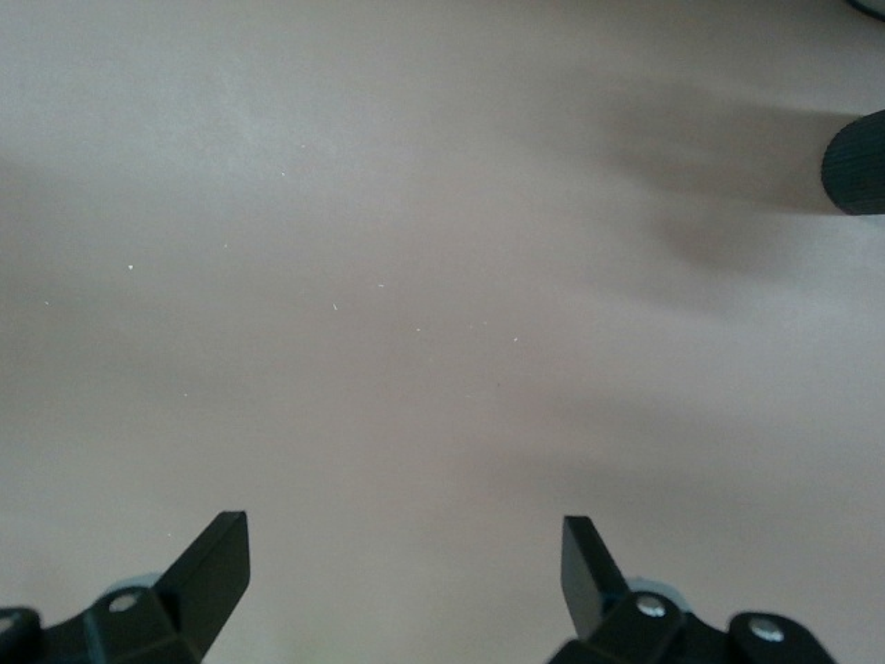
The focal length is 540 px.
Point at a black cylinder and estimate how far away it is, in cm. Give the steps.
Pixel: (852, 172)
Edge pixels: (853, 123), (853, 213)
Size in pixels = 213 − 123 = 90 px
Actual size ≈ 8.1 cm
Depth = focal length × actual size ÷ size in pixels = 540 × 8.1 ÷ 90 = 48.6 cm
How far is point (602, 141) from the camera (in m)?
0.523
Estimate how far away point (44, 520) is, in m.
0.610
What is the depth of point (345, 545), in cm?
60.6
